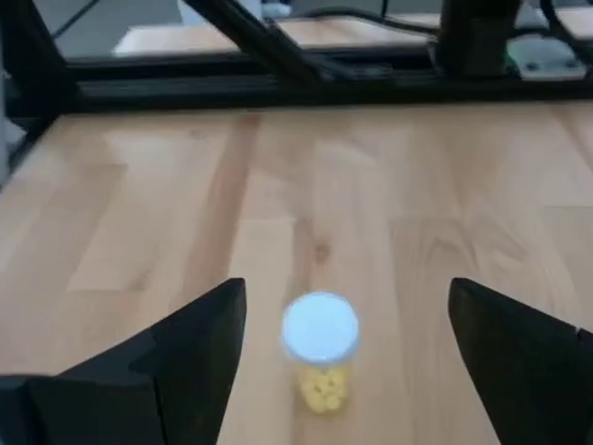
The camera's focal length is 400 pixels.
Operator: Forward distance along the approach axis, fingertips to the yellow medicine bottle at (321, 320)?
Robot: ~0.020 meters.
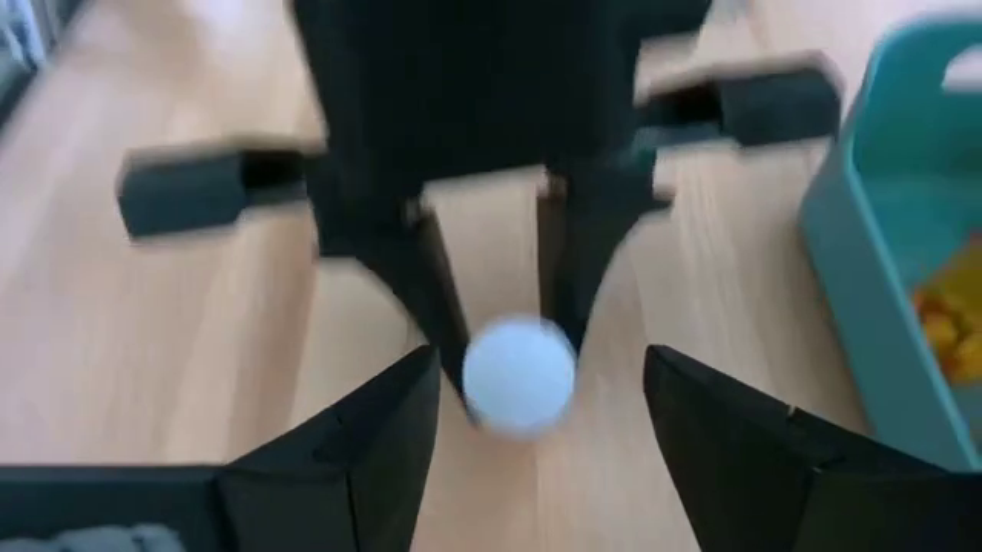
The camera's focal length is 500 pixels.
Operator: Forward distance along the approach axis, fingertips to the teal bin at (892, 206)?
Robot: ~0.129 meters.
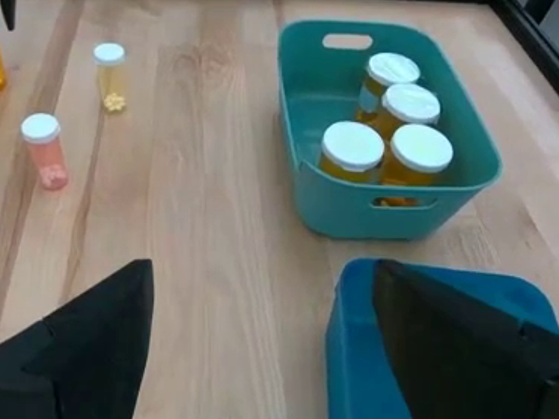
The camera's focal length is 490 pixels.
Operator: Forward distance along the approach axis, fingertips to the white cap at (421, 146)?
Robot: ~0.256 meters.
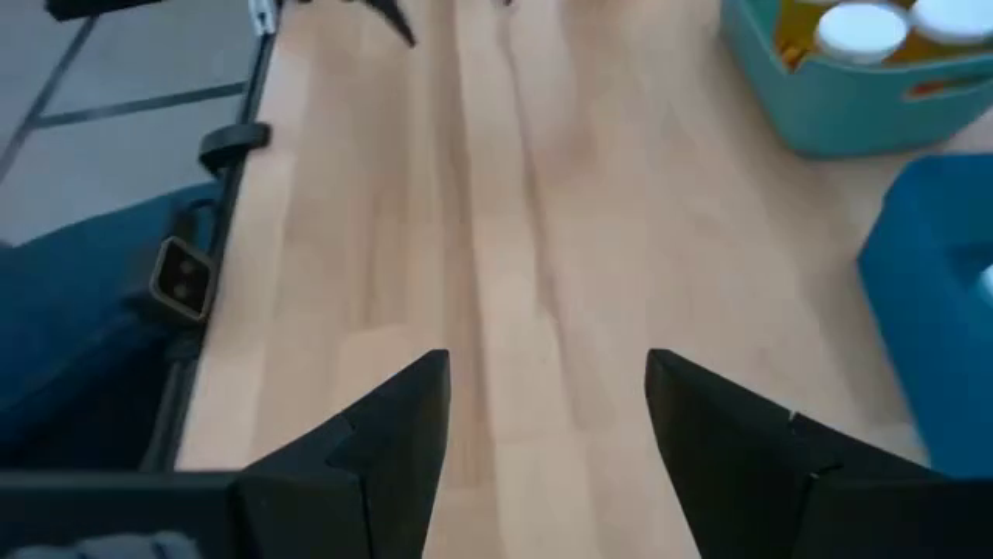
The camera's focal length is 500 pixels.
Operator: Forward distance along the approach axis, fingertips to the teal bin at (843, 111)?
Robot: ~0.209 meters.
